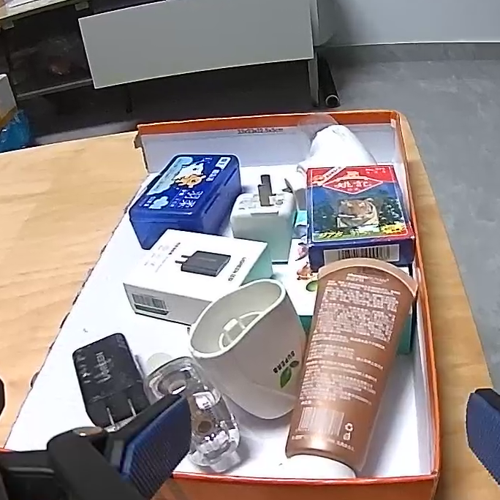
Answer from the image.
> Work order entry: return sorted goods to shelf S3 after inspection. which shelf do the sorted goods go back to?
Shelf S3
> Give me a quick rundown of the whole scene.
A shallow orange-rimmed box full of small household items sits on a wooden table, with dark gripper fingers at the lower edges. Inside are a brown tube with a white cap, a white cup-like holder, a blue box, a box with a tiger on it, a white box with a charger pictured on it, plug adapters and a clear plastic item. Behind the table there's a grey floor and a white panel on some furniture.
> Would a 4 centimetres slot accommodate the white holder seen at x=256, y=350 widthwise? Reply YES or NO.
NO
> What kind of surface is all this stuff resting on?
It's in a shallow box with a white inside and orange rim, on a light wooden table.
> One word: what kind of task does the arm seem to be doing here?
Sorting
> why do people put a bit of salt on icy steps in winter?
Salt lowers the freezing point of water, so the ice melts and the steps get less slippery.
